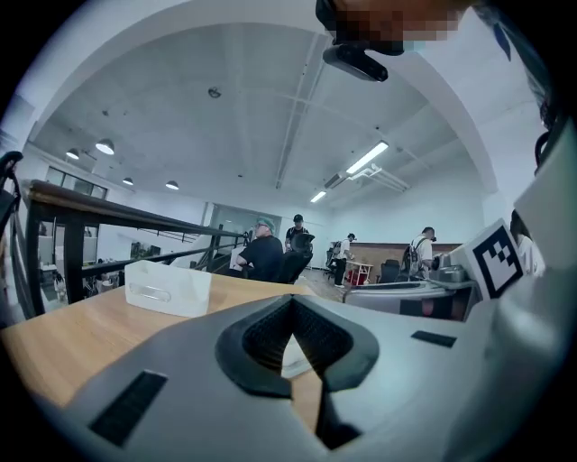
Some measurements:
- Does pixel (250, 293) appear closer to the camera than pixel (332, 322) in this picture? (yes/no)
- no
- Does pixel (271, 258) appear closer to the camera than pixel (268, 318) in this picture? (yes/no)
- no
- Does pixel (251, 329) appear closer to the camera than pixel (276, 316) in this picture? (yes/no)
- yes
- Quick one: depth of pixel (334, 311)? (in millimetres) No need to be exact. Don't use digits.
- seventy-seven millimetres
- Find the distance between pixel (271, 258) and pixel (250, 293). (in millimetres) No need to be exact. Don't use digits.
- seven hundred thirty-six millimetres
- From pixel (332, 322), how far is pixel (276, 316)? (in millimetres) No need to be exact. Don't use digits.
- thirty-nine millimetres
